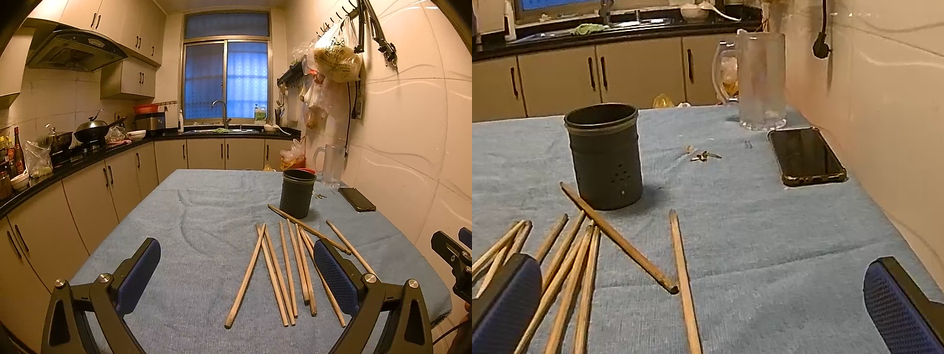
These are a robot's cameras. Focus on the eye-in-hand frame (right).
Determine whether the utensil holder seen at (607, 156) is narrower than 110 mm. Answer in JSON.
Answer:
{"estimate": true}
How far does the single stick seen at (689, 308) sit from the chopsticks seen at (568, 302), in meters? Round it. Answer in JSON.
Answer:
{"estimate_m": 0.10}
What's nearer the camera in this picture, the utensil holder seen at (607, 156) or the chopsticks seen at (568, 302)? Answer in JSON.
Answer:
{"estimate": "chopsticks"}
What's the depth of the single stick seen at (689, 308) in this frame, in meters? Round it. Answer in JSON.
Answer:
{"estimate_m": 0.28}
